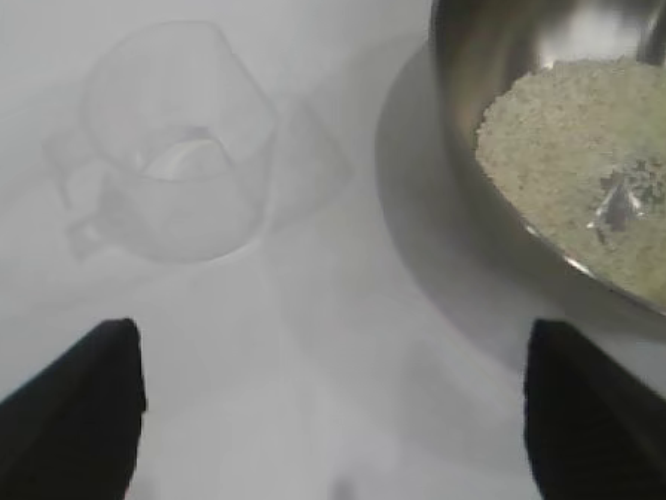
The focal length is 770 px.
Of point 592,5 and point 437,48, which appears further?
point 592,5

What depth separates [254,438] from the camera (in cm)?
29.3

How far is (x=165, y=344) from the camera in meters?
0.305

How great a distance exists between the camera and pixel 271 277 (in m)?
0.320

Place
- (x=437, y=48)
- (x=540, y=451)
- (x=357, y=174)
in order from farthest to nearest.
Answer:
(x=357, y=174), (x=437, y=48), (x=540, y=451)

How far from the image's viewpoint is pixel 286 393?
30.1 cm

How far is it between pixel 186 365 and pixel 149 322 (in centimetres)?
2.3

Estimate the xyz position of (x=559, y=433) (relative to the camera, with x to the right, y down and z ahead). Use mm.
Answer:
(32, 26, 110)

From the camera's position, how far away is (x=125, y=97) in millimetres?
346

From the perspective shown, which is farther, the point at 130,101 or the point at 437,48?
the point at 130,101

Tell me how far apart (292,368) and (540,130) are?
161 mm

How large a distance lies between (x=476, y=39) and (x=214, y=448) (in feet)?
0.670

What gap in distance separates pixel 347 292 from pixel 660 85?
19.0cm

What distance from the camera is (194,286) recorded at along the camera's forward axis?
31.5 centimetres

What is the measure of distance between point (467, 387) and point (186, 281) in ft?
0.396

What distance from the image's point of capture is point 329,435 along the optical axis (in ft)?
0.972

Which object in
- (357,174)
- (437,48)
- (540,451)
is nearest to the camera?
(540,451)

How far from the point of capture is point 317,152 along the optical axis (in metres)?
0.346

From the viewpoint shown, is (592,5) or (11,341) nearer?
(11,341)

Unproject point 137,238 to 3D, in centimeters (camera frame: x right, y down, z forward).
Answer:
(-8.1, -0.5, 32.1)

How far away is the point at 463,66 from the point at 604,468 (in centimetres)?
26.5

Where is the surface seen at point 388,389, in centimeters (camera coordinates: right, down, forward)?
(2.2, 5.4, 30.5)

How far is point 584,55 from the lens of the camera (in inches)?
14.83
